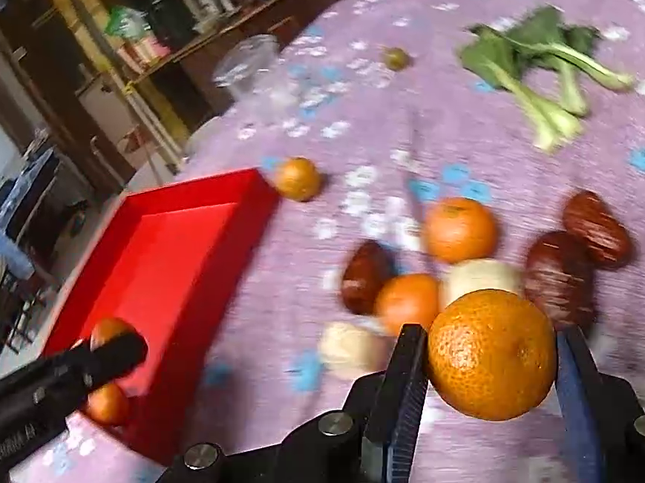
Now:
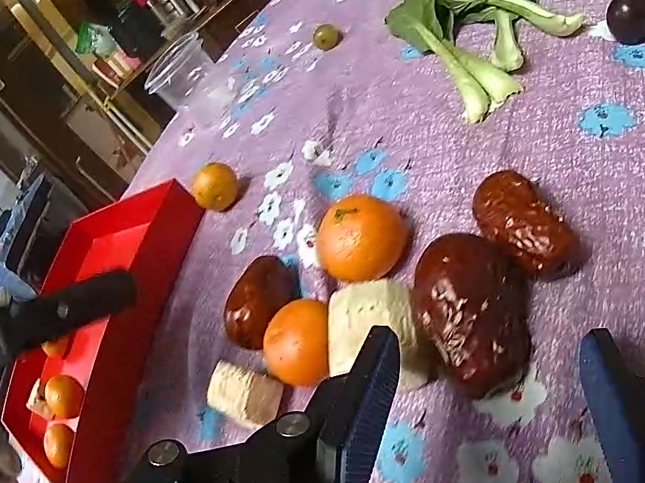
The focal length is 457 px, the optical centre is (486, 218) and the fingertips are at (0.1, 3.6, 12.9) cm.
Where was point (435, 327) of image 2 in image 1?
[543, 292]
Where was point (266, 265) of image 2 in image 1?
[371, 246]
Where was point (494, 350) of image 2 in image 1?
[582, 311]
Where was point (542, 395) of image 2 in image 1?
[609, 345]
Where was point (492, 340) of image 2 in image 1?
[579, 305]
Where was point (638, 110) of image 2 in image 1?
out of view
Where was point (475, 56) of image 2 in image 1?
[543, 97]
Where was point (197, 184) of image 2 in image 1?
[284, 175]
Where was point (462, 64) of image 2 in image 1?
[535, 104]
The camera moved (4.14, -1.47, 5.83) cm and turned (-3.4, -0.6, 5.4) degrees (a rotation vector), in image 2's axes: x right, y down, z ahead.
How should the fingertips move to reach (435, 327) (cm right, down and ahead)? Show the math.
Match in image 1: (543, 292)
Lens distortion: small
With the camera's turn undone = (543, 292) rotated by (3.4, 0.6, -5.4) degrees = (553, 259)
Shift in x = 553 - 435 = 118 px
Pixels from centre = 553 - 486 = 67 px
Depth = (focal length * move right - pixels from centre * move ahead) / shift = (457 * 4.14 - 67 * 5.83) / 118 = (1891.98 - 390.61) / 118 = 1501.37 / 118 = 12.7 cm
Right of the camera = (x - centre x) * depth / focal length = (435 - 486) * 12.7 / 457 = -1.4 cm
Down from the camera = (y - centre y) * depth / focal length = (327 - 218) * 12.7 / 457 = 3.0 cm
From the fingertips = (right, down, depth) - fingertips = (-1.4, 3.0, 12.7) - (0.1, 3.6, 12.9) = (-1.5, -0.6, -0.2) cm
Would closing now pinch that exact spot? yes
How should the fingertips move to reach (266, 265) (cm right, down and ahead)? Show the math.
Match in image 1: (371, 246)
Lens distortion: too large to triangulate
Estimated depth ~ 19.2 cm
Right of the camera ~ -10.2 cm
Down from the camera ~ 2.1 cm
From the fingertips = (right, down, depth) - fingertips = (-10.2, 2.1, 19.2) - (0.1, 3.6, 12.9) = (-10.3, -1.5, 6.3) cm
Would closing now pinch that exact spot? no
